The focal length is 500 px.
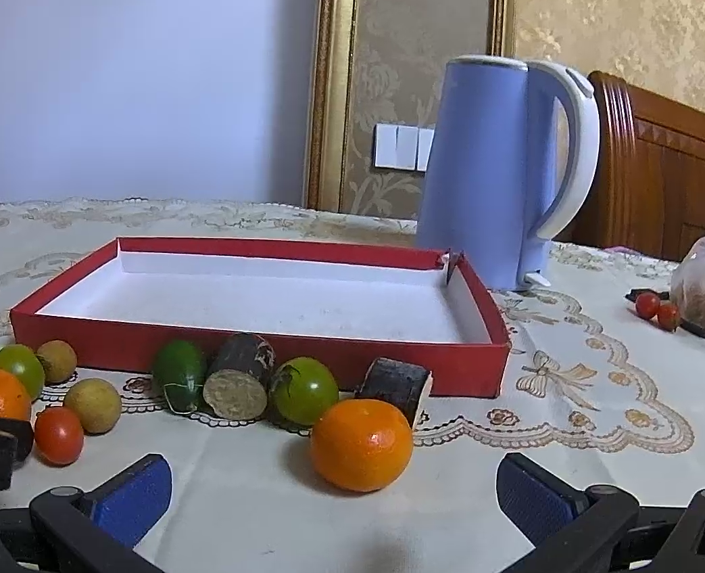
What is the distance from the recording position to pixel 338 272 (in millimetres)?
453

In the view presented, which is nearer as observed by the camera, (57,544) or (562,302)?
(57,544)

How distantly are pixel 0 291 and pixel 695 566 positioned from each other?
501 mm

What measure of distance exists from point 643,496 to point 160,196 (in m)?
1.066

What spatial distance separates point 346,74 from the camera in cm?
93.5

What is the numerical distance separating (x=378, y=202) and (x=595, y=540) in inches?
39.13

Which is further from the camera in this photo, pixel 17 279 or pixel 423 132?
pixel 423 132

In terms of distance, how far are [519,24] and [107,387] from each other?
3.695 feet

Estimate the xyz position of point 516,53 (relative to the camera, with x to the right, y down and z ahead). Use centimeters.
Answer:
(37.0, -53.3, 101.8)

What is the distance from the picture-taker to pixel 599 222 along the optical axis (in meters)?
1.042

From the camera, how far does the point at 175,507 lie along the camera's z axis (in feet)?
0.605

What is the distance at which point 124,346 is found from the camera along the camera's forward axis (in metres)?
0.274

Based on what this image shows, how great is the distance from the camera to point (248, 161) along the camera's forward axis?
1.064 meters

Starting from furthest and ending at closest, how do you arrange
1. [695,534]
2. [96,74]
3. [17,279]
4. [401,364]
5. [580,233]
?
[580,233] → [96,74] → [17,279] → [401,364] → [695,534]

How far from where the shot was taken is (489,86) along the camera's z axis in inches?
17.58

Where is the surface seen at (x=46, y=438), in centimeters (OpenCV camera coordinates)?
(-13.9, 6.6, 19.3)

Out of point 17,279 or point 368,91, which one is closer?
point 17,279

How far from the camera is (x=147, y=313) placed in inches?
14.18

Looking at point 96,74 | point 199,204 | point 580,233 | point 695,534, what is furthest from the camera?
point 580,233

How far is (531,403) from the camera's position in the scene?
28.6cm

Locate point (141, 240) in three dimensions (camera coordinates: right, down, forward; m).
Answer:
(-0.196, -0.046, 0.445)

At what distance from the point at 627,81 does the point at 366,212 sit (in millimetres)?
761

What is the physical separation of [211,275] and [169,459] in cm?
25.3
